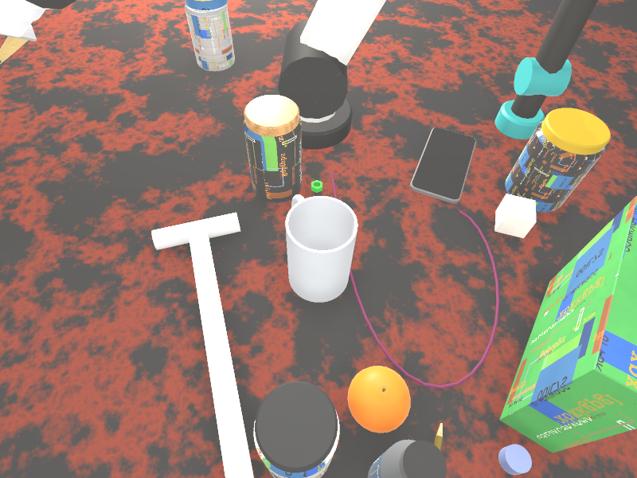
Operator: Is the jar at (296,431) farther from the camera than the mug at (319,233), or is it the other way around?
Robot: mug
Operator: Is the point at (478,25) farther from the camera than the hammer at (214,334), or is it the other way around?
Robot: point at (478,25)
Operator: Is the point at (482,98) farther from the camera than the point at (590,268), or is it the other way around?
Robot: point at (482,98)
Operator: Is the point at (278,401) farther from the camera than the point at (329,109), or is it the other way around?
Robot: point at (329,109)
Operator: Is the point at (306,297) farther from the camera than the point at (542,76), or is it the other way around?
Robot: point at (542,76)
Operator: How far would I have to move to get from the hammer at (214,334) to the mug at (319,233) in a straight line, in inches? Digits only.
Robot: 7
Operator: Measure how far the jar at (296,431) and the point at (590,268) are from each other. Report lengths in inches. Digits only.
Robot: 13
